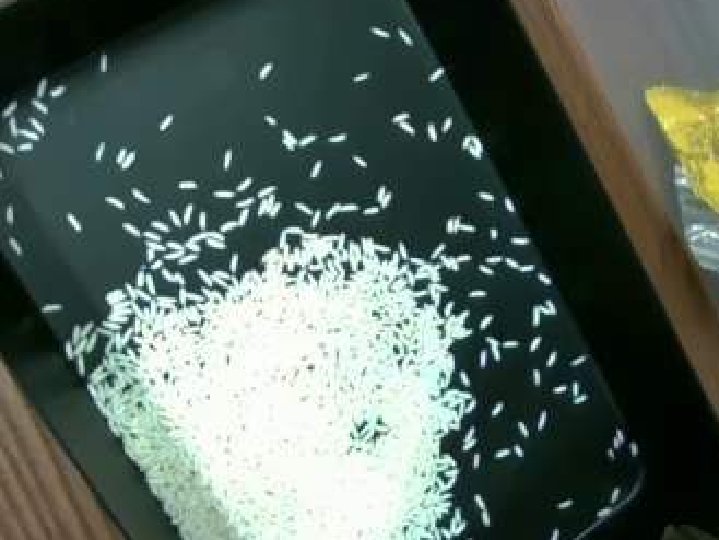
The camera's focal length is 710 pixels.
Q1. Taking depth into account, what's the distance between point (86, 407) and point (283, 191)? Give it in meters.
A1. Around 0.098 meters.

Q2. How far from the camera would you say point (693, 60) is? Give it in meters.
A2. Estimated at 0.236 meters.

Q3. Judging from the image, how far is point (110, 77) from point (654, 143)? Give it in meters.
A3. That's roughly 0.207 meters.

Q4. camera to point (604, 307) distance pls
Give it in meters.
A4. Somewhere near 0.266 meters.

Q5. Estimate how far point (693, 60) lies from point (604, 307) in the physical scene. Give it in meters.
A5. They're about 0.088 meters apart.

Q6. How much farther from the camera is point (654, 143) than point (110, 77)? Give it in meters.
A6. Roughly 0.058 meters.

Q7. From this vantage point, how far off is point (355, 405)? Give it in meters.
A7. Roughly 0.253 meters from the viewpoint.

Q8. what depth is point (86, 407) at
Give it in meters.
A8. Estimated at 0.225 meters.

